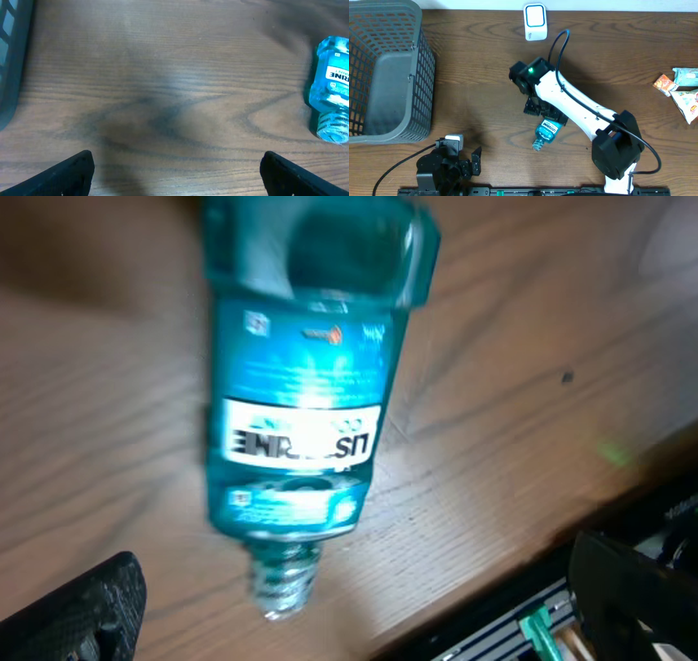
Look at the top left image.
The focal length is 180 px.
The forward offset of the bottle at (332, 86) from the gripper's fingertips along the gripper's axis is 15 cm.
The side-to-side move that centers the gripper on the bottle at (332, 86) is 21 cm to the right.
